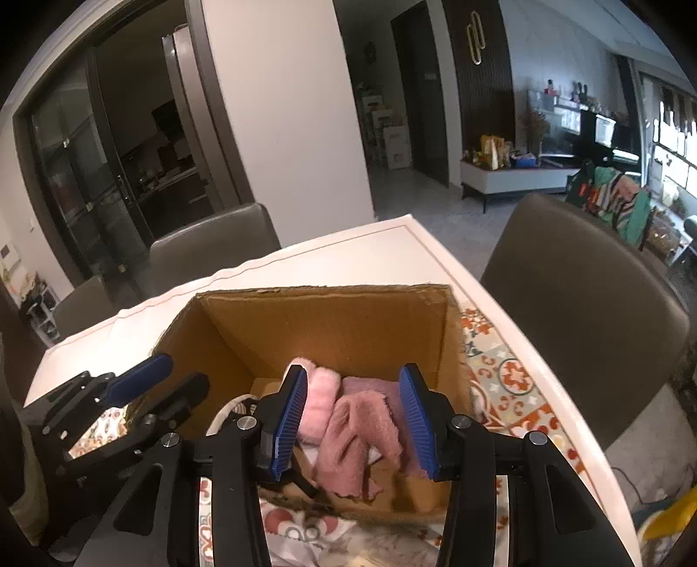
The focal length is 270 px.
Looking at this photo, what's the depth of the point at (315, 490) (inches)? The point at (315, 490) sits 8.1 in from the camera.
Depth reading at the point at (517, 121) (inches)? The camera sees the point at (517, 121) at a depth of 69.4 in.
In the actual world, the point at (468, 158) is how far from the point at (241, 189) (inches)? The actual distance between the point at (468, 158) and the point at (241, 189) is close to 73.5 in.
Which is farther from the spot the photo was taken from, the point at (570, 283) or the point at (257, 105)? Of the point at (570, 283) and the point at (257, 105), the more remote from the camera is the point at (257, 105).
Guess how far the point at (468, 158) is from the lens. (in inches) The point at (468, 158) is at a depth of 76.8 in.
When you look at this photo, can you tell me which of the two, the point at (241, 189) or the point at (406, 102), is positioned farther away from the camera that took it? As for the point at (241, 189) and the point at (406, 102), the farther away is the point at (406, 102).
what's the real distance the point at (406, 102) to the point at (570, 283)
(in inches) The direct distance between the point at (406, 102) and the point at (570, 283) works out to 129.0 in.
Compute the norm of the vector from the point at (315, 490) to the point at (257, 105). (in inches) The distance separating the point at (315, 490) and the point at (257, 105) is roughly 52.6 in.
